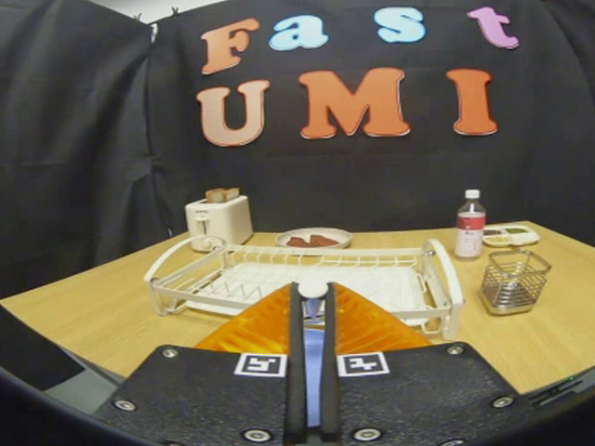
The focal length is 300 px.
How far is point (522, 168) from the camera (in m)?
0.787
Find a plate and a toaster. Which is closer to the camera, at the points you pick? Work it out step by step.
Plate: at (330, 232), depth ~ 84.9 cm
Toaster: at (218, 226), depth ~ 70.9 cm
Depths: 70.9 < 84.9
Closer: toaster
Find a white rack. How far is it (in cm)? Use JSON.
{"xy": [404, 277], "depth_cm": 51.0}
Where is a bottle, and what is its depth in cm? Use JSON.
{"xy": [470, 216], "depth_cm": 53.3}
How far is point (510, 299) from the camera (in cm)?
32.5
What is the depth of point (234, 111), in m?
1.000
